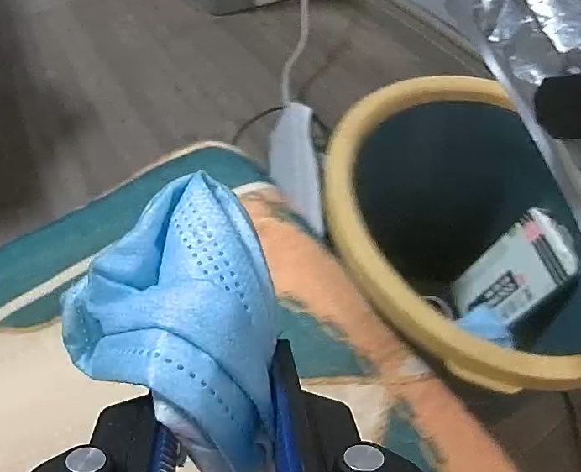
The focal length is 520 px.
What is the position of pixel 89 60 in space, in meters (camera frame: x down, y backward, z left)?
(-0.329, -0.867, 0.367)

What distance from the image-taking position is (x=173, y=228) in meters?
0.111

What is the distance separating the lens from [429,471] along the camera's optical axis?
0.769 feet

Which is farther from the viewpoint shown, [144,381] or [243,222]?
[243,222]

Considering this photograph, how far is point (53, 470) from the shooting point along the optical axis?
68mm

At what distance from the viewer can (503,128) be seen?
40.9cm

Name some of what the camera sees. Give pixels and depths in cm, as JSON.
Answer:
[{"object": "crumpled blue face mask", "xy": [182, 294], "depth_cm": 9.6}, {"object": "blister pack", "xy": [577, 34], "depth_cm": 12.7}]

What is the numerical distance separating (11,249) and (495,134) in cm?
38.8

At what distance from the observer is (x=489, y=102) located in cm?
39.8

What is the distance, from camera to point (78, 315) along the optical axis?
104 mm

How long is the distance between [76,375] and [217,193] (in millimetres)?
201

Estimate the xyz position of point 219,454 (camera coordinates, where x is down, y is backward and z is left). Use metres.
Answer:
(0.041, -0.089, 0.012)

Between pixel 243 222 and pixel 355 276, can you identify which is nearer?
pixel 243 222

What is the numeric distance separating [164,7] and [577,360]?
40.20 inches

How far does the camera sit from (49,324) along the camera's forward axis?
0.919 ft

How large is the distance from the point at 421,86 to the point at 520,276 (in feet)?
0.625

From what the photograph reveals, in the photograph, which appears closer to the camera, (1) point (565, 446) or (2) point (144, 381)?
(2) point (144, 381)

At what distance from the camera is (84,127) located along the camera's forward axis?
750 millimetres
